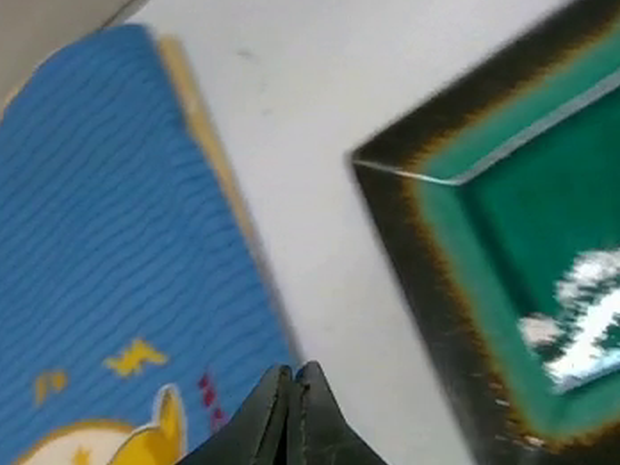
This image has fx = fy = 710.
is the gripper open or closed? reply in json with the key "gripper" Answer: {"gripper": "closed"}
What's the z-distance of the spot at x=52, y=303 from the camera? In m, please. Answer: 0.479 m
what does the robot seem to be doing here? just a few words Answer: maybe handling the blue cloth
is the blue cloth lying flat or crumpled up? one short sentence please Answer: the blue cloth is lying flat.
